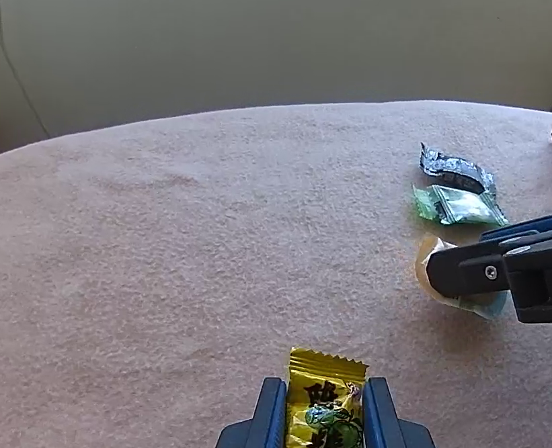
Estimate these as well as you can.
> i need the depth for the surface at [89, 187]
About 0.219 m.
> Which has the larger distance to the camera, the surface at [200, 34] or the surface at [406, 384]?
The surface at [200, 34].
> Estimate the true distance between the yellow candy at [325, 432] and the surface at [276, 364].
About 0.051 m.
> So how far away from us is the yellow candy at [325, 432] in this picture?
About 0.098 m.
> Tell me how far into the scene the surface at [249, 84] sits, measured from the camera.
About 0.667 m.
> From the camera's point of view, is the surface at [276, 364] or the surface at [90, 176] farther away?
The surface at [90, 176].
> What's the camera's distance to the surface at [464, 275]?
About 0.137 m.
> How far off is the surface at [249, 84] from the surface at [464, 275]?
About 0.599 m.
